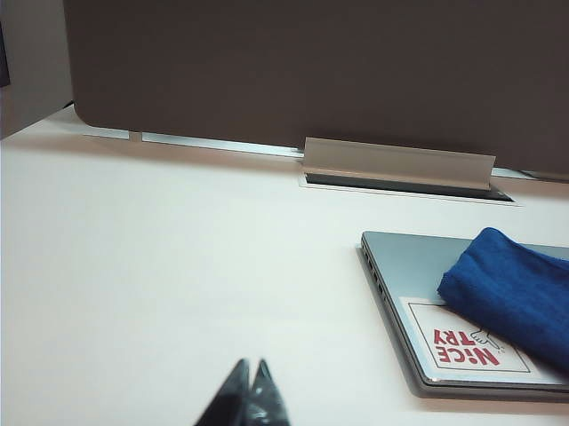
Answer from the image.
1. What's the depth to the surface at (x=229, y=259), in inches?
approx. 17.3 inches
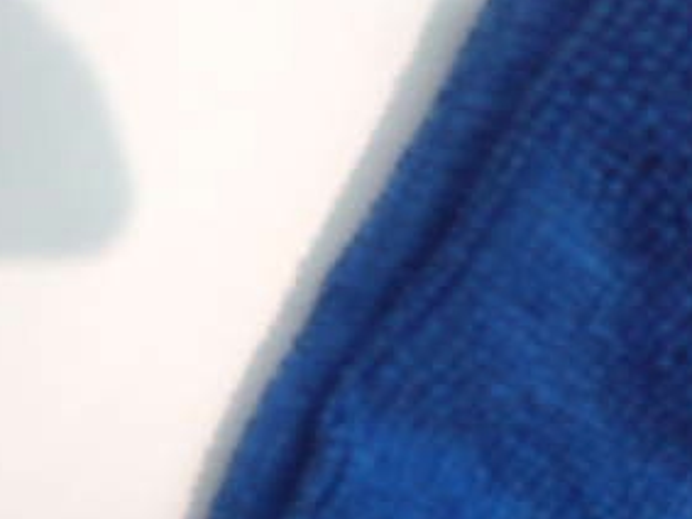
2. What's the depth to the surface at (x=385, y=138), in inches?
approx. 4.6 inches
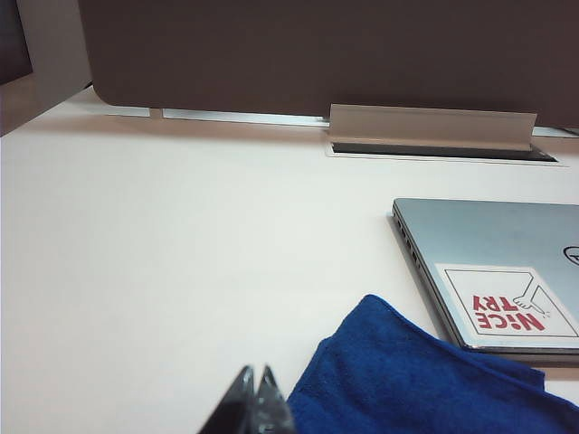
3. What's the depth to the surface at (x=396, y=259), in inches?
approx. 16.1 inches
